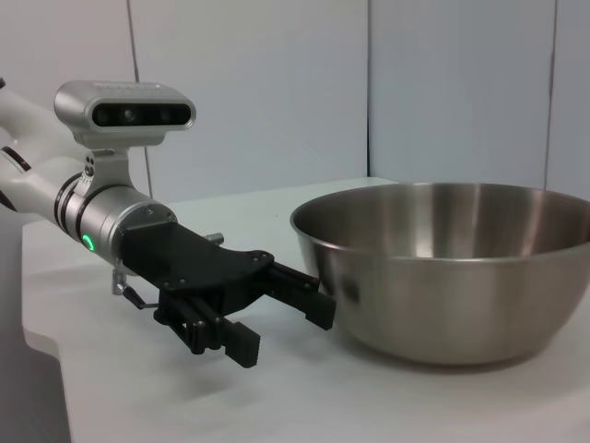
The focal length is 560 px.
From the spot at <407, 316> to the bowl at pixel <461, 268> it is 4.9 cm.
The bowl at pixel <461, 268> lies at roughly 32.0 cm from the camera.
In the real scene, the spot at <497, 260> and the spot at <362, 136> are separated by 72.8 cm, point to point.
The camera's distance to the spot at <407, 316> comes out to 34.6 cm.
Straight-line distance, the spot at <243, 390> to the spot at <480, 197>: 26.8 cm.
